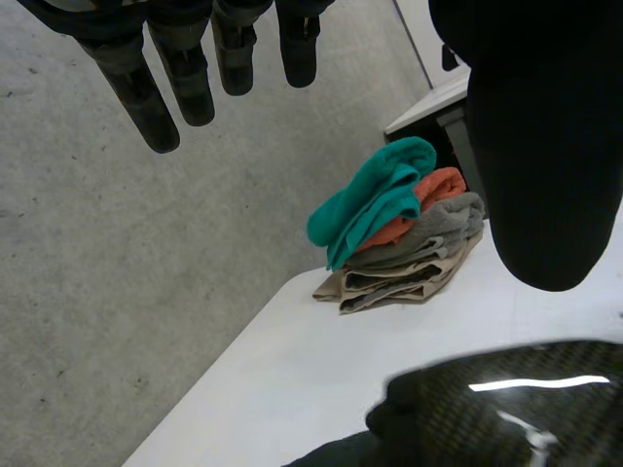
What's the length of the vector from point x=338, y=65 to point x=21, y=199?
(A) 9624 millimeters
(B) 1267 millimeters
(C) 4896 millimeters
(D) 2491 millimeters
(B)
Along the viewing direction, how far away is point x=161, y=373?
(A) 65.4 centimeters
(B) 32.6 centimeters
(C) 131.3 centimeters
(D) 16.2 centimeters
(A)
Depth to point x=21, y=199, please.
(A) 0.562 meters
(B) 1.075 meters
(A)
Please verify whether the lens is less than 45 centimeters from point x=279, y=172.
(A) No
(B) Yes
(A)
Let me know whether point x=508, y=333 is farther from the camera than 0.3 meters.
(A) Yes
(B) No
(A)
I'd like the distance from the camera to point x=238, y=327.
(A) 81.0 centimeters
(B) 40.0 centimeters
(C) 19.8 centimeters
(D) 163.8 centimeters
(A)
